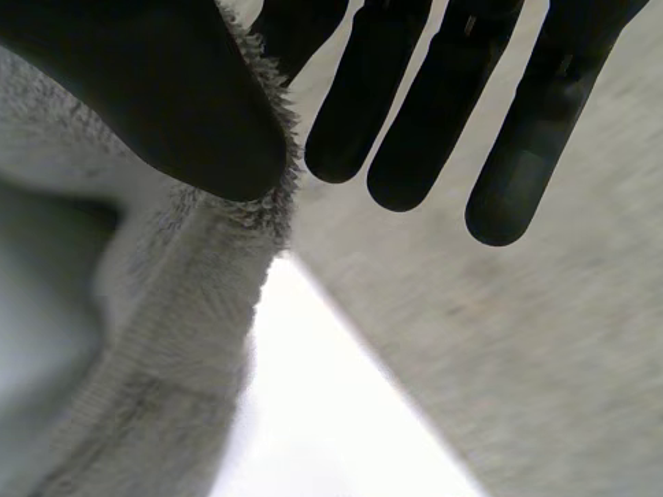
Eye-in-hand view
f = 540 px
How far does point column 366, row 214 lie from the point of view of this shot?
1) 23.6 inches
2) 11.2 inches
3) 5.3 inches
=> 1)
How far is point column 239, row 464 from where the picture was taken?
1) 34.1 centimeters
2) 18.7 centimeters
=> 1)
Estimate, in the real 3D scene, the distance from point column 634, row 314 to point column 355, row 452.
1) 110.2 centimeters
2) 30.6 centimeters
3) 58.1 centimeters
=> 2)
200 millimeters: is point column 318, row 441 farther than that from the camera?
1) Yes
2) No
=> 1)
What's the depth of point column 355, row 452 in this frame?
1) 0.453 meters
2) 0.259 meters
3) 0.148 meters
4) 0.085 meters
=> 1)
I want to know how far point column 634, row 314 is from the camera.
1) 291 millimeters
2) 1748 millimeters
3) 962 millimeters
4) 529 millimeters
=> 4)
